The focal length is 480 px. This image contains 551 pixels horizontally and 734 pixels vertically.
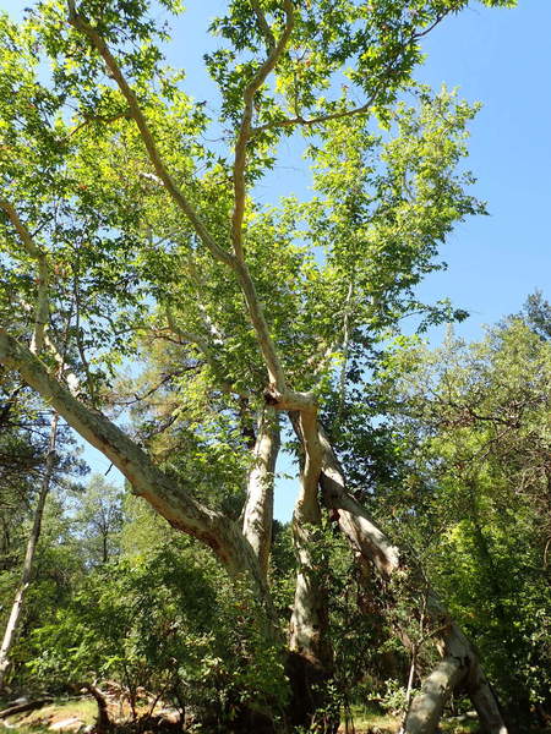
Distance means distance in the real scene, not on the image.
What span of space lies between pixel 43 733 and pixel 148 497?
17.2 feet

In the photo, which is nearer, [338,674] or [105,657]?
[105,657]

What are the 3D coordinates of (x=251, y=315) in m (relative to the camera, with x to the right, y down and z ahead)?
(-0.29, -0.63, 5.87)

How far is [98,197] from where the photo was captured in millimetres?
8367

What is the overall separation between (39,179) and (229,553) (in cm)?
651

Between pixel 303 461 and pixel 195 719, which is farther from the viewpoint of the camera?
pixel 303 461

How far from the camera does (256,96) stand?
6.30 metres

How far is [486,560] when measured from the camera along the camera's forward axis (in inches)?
373

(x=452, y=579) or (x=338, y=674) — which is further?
(x=452, y=579)

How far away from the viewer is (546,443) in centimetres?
568

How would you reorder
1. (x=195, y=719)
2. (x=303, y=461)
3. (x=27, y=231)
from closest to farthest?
(x=195, y=719) < (x=27, y=231) < (x=303, y=461)

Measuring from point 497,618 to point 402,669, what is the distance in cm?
218

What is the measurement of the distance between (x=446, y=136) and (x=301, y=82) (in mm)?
7626

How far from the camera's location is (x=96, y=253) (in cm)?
809

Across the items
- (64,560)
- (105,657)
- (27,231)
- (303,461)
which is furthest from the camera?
(64,560)

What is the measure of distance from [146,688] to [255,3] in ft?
26.6

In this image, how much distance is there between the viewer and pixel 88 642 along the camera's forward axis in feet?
18.4

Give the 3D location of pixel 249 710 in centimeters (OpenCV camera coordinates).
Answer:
(-34, 449, 634)

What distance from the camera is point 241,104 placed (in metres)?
5.85

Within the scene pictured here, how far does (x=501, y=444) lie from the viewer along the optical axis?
621 cm

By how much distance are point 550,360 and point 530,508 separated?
1256 cm

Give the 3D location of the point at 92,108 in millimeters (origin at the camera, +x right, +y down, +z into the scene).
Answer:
(-2387, -3378, 6320)

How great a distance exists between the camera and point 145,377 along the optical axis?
15.4 metres
